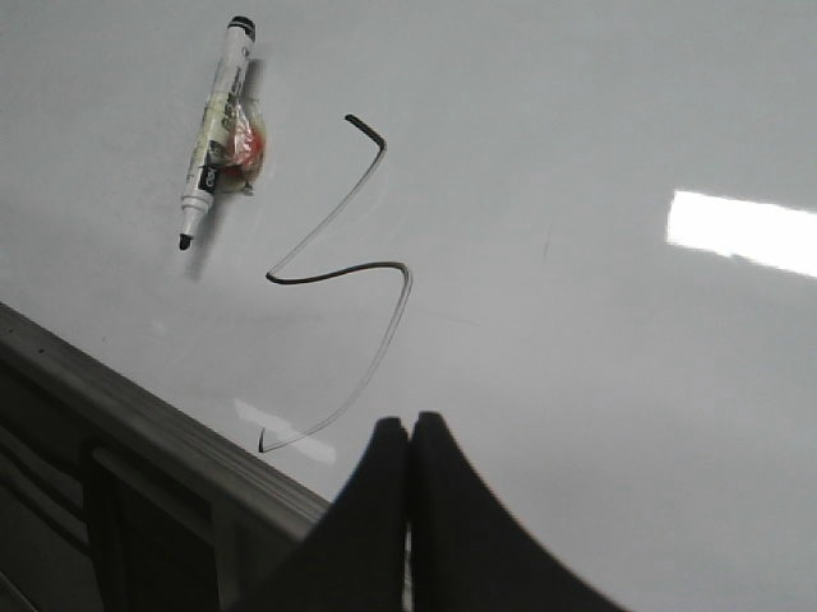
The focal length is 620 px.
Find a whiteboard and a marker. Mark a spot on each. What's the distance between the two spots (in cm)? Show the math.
Whiteboard: at (617, 370), depth ≈ 23.6 cm
Marker: at (211, 149), depth ≈ 32.2 cm
Gap in the image plane ≈ 20.7 cm
Depth gap = 32.2 - 23.6 = 8.6 cm
Straight-line distance = √(gap in the image plane² + depth gap²) = √(20.7² + 8.6²) = 22.4 cm
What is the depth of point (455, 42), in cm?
31.4
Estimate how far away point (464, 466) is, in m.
0.092
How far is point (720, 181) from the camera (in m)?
0.242
